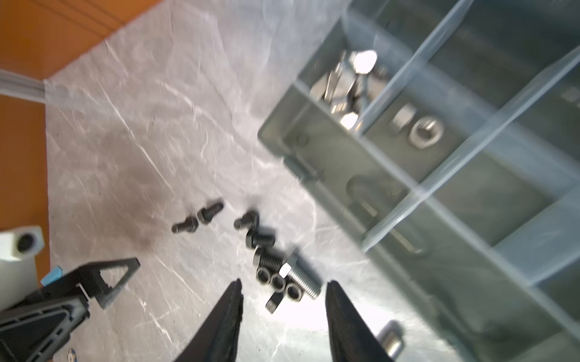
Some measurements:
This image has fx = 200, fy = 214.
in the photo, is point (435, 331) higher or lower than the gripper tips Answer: lower
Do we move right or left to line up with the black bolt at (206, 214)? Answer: left
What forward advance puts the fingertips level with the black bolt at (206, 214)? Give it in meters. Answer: 0.174 m
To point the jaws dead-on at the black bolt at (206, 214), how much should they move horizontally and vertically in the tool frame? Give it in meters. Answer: left by 0.107 m; down by 0.088 m
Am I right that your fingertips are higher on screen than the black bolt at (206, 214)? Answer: no
